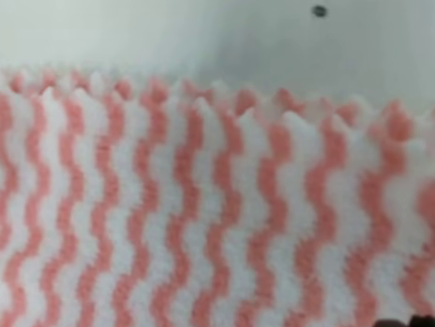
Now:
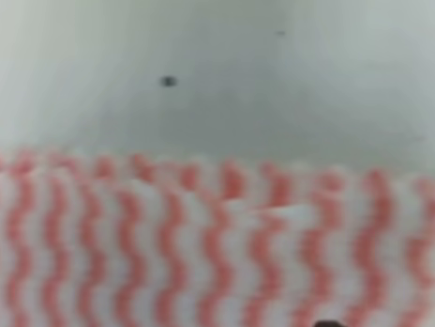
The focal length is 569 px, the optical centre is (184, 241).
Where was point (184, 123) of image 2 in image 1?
[335, 59]
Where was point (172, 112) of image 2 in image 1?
[322, 46]
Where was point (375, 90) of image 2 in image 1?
out of view
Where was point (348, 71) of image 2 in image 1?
out of view
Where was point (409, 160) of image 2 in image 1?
out of view
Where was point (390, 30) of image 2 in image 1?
out of view
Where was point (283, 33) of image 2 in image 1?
out of view
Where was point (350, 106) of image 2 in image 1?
out of view
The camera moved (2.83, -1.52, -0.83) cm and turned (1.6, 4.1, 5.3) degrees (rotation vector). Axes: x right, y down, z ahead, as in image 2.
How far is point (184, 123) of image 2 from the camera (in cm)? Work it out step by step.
Match in image 1: (335, 59)
Lens distortion: small
Corrected for the turn = (335, 59) rotated by (-1.6, -4.1, -5.3) degrees = (275, 68)
Parallax in x = 275 - 184 = 91 px
Pixels from centre = 275 - 184 = 91 px
Depth = (focal length * move right - pixels from centre * move ahead) / parallax = (569 * 2.83 - 91 * (-0.83)) / 91 = (1610.27 - (-75.53)) / 91 = 1685.8 / 91 = 18.5 cm
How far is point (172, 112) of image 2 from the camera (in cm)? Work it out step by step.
Match in image 1: (322, 46)
Lens distortion: small
Corrected for the turn = (322, 46) rotated by (-1.6, -4.1, -5.3) degrees = (261, 56)
Parallax in x = 261 - 172 = 89 px
Pixels from centre = 261 - 184 = 77 px
Depth = (focal length * move right - pixels from centre * move ahead) / parallax = (569 * 2.83 - 77 * (-0.83)) / 89 = (1610.27 - (-63.91)) / 89 = 1674.18 / 89 = 18.8 cm
